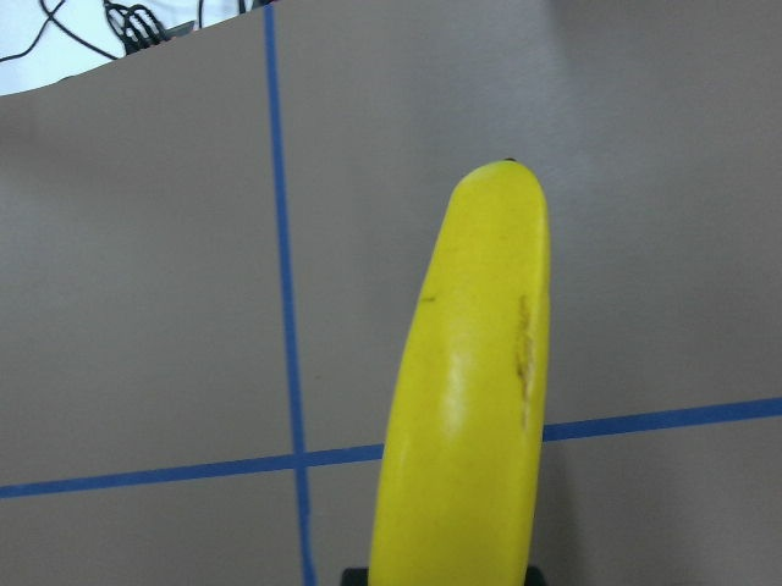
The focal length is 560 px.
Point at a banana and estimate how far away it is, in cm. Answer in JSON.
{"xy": [457, 488], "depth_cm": 12.8}
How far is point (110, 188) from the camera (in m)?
0.52
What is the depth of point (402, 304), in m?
0.41
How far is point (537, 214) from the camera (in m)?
0.17
